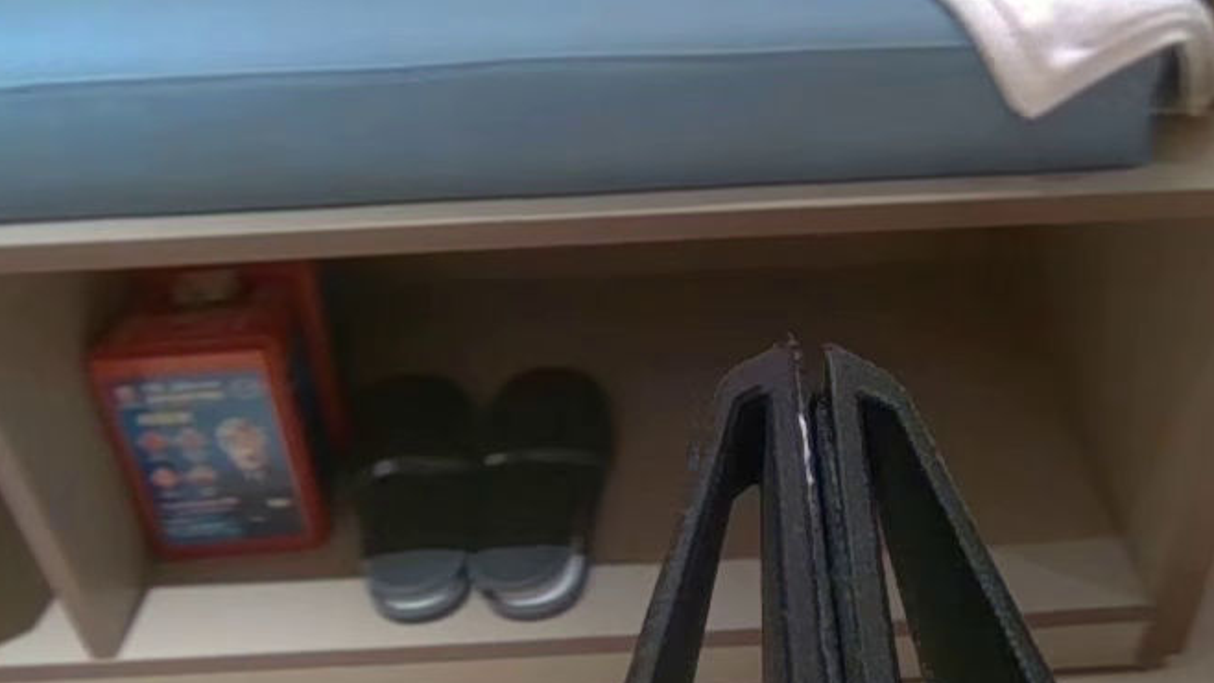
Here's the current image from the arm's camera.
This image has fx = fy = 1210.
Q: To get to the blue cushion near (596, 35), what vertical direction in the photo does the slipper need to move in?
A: up
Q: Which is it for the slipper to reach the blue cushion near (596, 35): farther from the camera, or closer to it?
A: closer
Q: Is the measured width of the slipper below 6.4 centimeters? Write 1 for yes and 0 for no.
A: 0
